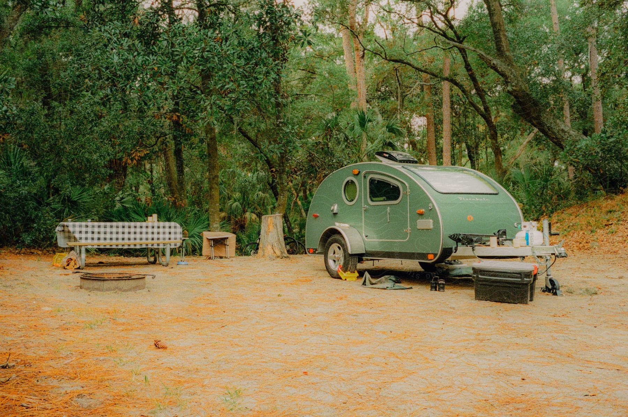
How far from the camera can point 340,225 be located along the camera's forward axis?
937cm

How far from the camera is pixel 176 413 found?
119 inches

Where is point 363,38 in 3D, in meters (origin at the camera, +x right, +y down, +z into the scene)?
(1.96, -6.74, 20.19)

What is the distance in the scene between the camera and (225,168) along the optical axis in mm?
23250

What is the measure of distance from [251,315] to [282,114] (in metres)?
9.00

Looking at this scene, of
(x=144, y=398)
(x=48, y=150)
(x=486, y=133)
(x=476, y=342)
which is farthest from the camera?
(x=486, y=133)

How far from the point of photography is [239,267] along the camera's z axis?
1124 cm

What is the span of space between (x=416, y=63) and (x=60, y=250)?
16243 mm

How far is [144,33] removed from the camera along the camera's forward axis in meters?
12.8

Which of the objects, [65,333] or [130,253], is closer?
[65,333]

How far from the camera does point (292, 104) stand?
18047 mm

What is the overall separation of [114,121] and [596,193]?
1437cm

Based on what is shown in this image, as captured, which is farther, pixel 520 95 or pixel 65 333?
pixel 520 95

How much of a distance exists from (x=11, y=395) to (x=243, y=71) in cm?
895

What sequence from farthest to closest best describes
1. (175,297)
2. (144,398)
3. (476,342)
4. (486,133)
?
(486,133), (175,297), (476,342), (144,398)

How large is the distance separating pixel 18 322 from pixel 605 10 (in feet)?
50.0

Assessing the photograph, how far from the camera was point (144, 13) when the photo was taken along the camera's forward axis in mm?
12742

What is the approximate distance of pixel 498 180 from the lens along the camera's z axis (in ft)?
57.3

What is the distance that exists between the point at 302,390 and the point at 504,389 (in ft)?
4.51

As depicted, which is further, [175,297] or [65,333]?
[175,297]

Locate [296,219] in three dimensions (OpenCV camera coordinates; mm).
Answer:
(-604, 358, 17125)

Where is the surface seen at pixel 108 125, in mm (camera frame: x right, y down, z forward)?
(-5318, -2137, 13203)

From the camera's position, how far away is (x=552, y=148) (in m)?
22.2
